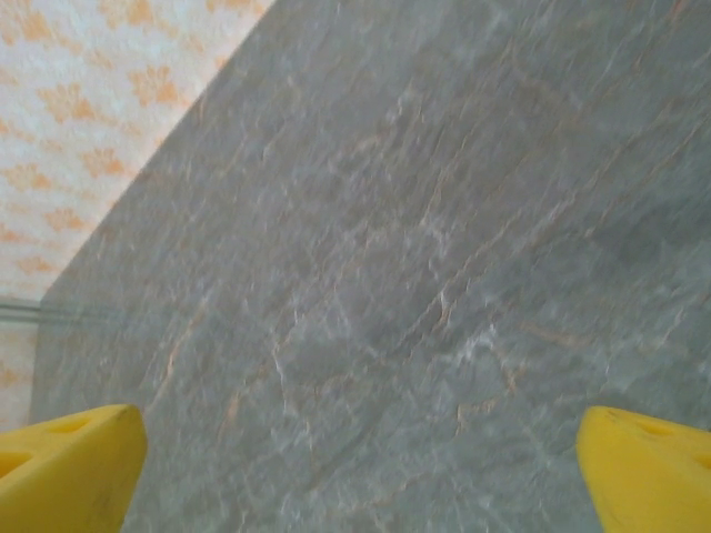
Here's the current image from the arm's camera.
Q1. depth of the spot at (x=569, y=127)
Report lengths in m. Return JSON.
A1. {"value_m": 0.20}

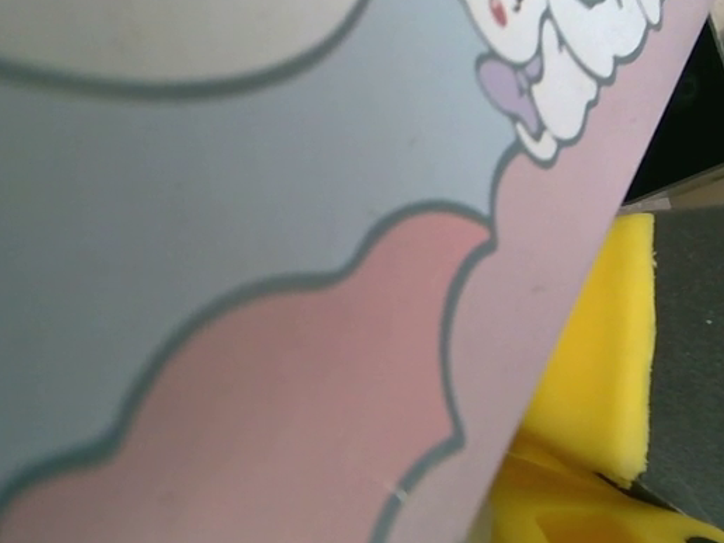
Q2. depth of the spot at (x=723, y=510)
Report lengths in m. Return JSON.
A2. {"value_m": 0.07}

